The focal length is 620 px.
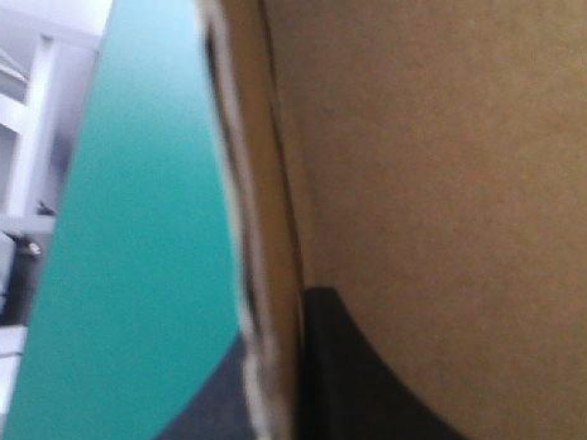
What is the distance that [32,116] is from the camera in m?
1.649

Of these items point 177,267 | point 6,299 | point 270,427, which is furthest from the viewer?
point 6,299

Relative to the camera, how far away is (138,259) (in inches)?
19.28

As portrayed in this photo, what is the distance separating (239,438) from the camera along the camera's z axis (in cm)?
7.3

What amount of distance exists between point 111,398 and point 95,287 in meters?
0.089

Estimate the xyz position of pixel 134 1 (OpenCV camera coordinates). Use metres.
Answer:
(-0.131, -0.181, 0.506)

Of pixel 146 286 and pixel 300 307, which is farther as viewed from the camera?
pixel 146 286

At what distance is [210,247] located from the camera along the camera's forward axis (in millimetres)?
437

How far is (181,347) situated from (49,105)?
1392mm

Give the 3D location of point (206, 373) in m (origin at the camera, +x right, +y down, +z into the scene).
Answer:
(-0.059, 0.104, 0.437)

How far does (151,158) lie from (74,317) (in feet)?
0.538

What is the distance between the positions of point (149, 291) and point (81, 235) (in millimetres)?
106

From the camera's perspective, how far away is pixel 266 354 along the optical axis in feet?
0.303

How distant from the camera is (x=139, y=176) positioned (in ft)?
1.616

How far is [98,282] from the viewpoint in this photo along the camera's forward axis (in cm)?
52.4

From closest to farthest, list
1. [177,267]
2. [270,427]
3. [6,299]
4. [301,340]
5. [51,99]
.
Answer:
[270,427], [301,340], [177,267], [51,99], [6,299]

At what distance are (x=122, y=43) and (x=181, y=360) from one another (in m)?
0.264

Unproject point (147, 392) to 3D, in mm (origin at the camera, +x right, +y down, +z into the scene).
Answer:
(-108, 127, 477)

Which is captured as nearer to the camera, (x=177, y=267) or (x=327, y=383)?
(x=327, y=383)

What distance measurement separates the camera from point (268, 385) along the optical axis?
85 mm

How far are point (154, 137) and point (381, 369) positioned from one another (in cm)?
42.1

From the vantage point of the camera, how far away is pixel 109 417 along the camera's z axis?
0.507 metres
